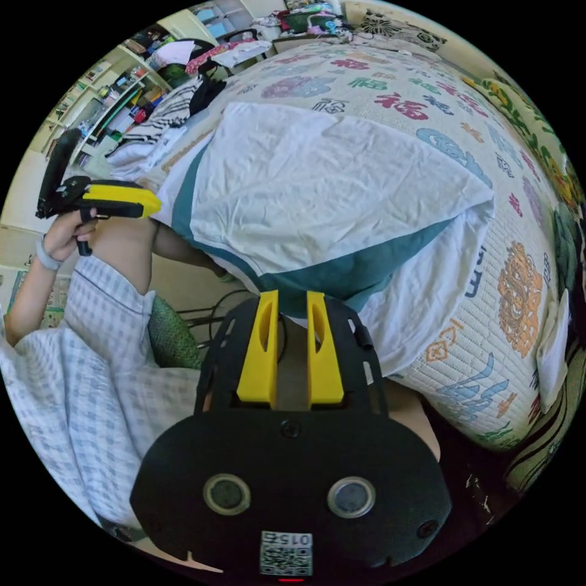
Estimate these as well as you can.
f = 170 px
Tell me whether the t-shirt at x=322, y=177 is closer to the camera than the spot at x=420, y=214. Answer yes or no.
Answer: No.
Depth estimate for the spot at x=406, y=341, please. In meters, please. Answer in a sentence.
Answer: In this image, the depth of the spot at x=406, y=341 is roughly 0.152 meters.
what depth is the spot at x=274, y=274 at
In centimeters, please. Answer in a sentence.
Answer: Measured from the camera, the spot at x=274, y=274 is 18.5 centimeters away.
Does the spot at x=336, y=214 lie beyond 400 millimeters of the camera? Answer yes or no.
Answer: No.
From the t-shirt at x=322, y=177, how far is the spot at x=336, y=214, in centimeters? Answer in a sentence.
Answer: The spot at x=336, y=214 lies at a distance from the t-shirt at x=322, y=177 of about 5.2 centimeters.
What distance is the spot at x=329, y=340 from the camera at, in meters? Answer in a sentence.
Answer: The z-distance from the camera to the spot at x=329, y=340 is 0.081 meters.
